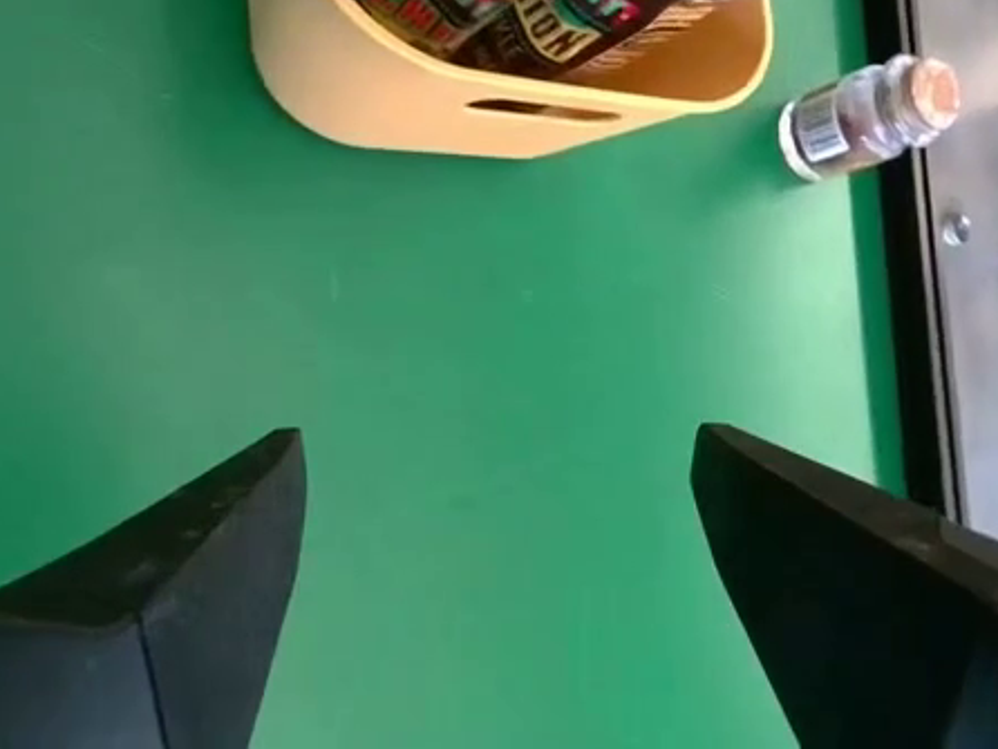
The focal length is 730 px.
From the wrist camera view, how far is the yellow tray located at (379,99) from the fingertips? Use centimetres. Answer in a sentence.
Measured from the fingertips, the yellow tray located at (379,99) is 11.1 centimetres away.

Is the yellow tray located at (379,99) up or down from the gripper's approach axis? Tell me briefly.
Go up.

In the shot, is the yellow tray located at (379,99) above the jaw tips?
Yes.

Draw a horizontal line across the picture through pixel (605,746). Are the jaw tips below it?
No.

